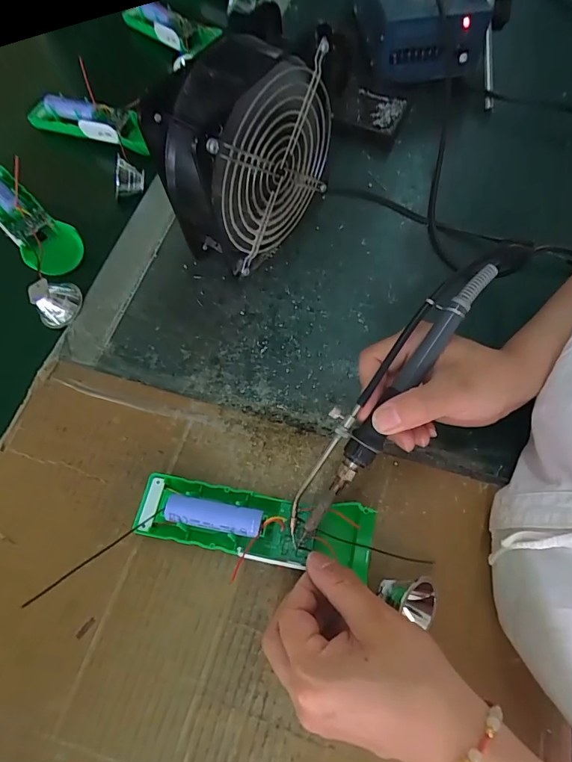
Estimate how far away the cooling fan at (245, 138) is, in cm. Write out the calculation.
Opposite edges: (236, 16), (236, 275)
Physical size across the line of sight ≈ 20.0 cm
Apparent size = 275 − 16 = 259 px
Focal length ≈ 420 px
Distance = focal length × physical size / apparent size = 420 × 20.0 / 259 = 32.4 cm
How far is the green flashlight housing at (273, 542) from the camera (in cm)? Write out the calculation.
Opposite edges: (139, 507), (371, 542)
Physical size across the line of sight ≈ 15.6 cm
Apparent size = √((371 − 139)² + (542 − 507)²) = 235 px
Distance = focal length × physical size / apparent size = 420 × 15.6 / 235 = 27.9 cm
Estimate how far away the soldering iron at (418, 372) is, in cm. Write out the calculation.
Opposite edges: (512, 243), (290, 532)
Physical size across the line of sight ≈ 22.8 cm
Apparent size = √((512 − 290)² + (532 − 243)²) = 364 px
Distance = focal length × physical size / apparent size = 420 × 22.8 / 364 = 26.3 cm
